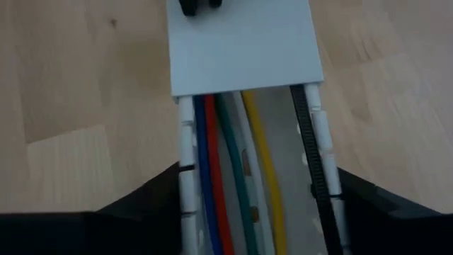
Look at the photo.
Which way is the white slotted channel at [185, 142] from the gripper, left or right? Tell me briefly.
The lateral correction needed for the white slotted channel at [185, 142] is to the left.

